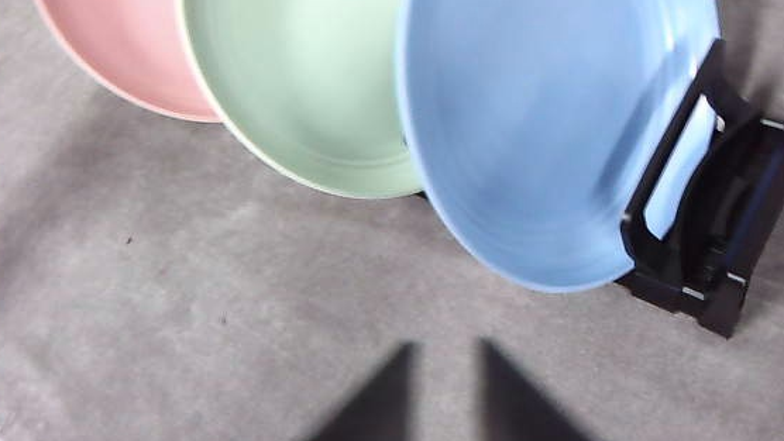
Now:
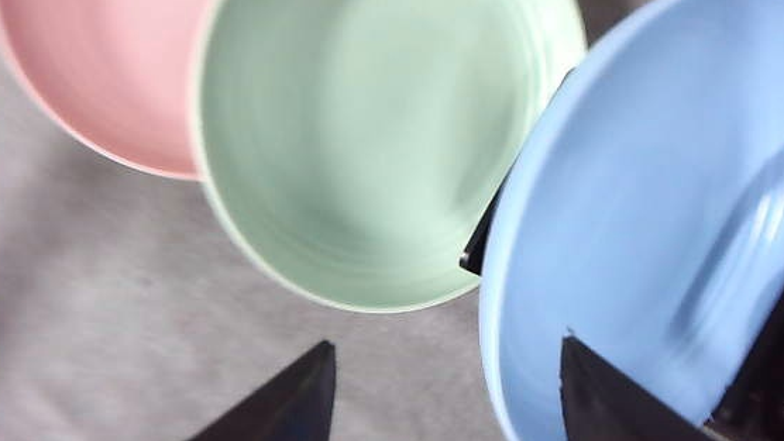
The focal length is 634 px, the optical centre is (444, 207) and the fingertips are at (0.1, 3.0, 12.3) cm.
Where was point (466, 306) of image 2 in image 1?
[420, 226]
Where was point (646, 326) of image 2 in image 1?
[571, 185]
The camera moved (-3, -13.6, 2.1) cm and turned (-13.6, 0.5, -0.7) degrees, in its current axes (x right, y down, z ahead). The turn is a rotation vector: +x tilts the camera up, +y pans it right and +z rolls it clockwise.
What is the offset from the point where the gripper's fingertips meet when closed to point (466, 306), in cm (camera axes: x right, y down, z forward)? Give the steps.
Match in image 1: (420, 226)
Lens distortion: small
Without the rotation = (420, 226) rotated by (13.6, -0.5, 0.7) degrees = (415, 73)
Disparity in y = 73 − 306 = -233 px
Pixels from centre = 73 − 207 = -134 px
Depth = (focal length × move down − pixels from centre × move ahead) / disparity = (634 × (-13.6) − (-134) × 2.1) / (-233) = (-8622.4 − (-281.4)) / (-233) = -8341 / (-233) = 35.8 cm
Right of the camera = (x − centre x) × depth / focal length = (466 − 444) × 35.8 / 634 = 1.2 cm
Down from the camera = (y − centre y) × depth / focal length = (306 − 207) × 35.8 / 634 = 5.6 cm
From the fingertips = (right, down, depth) − fingertips = (1.2, 5.6, 35.8) − (0.1, 3.0, 12.3) = (1.1, 2.6, 23.5) cm
Between the fingers? no
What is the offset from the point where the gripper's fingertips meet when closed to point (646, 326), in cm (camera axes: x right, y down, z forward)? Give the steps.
Match in image 1: (571, 185)
Lens distortion: small
Without the rotation = (571, 185) rotated by (13.6, -0.5, 0.7) degrees = (571, 32)
Disparity in y = 32 − 326 = -294 px
Pixels from centre = 32 − 207 = -175 px
Depth = (focal length × move down − pixels from centre × move ahead) / disparity = (634 × (-13.6) − (-175) × 2.1) / (-294) = (-8622.4 − (-367.5)) / (-294) = -8254.9 / (-294) = 28.1 cm
Right of the camera = (x − centre x) × depth / focal length = (646 − 444) × 28.1 / 634 = 9.0 cm
Down from the camera = (y − centre y) × depth / focal length = (326 − 207) × 28.1 / 634 = 5.3 cm
From the fingertips = (right, down, depth) − fingertips = (9.0, 5.3, 28.1) − (0.1, 3.0, 12.3) = (8.9, 2.3, 15.8) cm
Between the fingers? no
